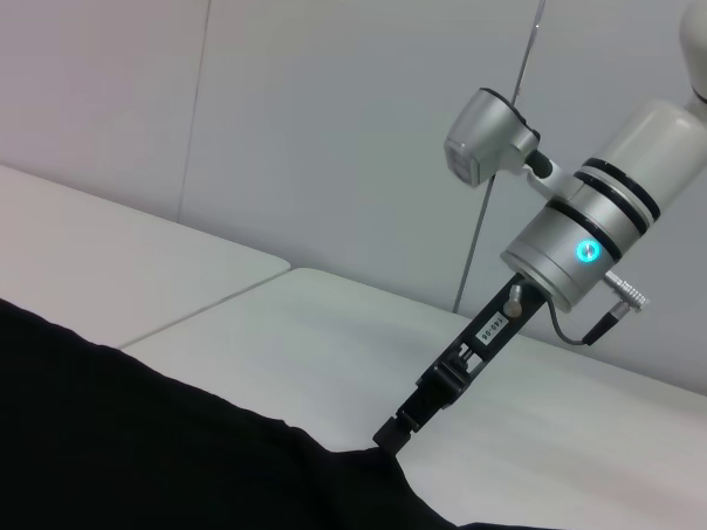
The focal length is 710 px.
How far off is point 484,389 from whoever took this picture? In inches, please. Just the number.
25.7
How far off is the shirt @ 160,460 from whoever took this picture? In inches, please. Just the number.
16.8
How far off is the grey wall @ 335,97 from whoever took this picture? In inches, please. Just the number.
33.5
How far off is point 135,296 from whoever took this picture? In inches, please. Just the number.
26.5
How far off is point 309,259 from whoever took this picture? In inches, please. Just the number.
35.6
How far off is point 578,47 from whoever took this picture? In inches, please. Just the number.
29.7
